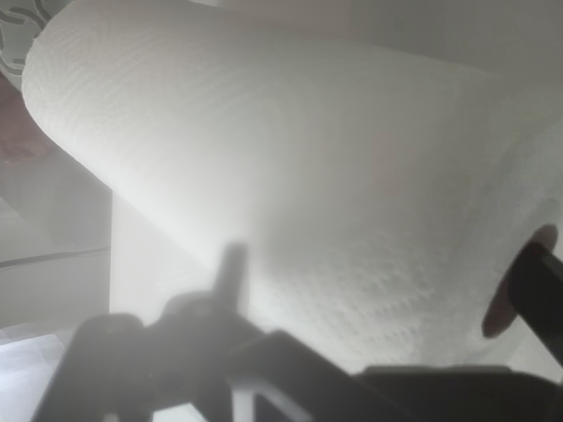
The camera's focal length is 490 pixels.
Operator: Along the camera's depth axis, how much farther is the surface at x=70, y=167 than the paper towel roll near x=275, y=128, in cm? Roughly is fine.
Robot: The surface at x=70, y=167 sits 94cm further back.
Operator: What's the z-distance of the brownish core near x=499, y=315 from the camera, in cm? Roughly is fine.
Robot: It's roughly 17cm from the lens.
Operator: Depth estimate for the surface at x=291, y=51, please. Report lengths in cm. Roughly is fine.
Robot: That's 18cm.
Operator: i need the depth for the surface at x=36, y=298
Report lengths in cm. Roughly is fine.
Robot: The surface at x=36, y=298 sits about 176cm away.
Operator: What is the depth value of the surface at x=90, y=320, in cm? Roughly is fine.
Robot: 11cm.
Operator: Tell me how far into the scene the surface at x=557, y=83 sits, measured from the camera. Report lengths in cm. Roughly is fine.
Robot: Somewhere near 20cm.
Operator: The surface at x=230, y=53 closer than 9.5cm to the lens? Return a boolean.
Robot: False
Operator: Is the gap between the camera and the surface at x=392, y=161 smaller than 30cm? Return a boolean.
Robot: True
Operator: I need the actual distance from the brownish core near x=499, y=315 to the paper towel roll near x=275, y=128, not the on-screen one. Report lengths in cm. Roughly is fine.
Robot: About 10cm, straight-line.
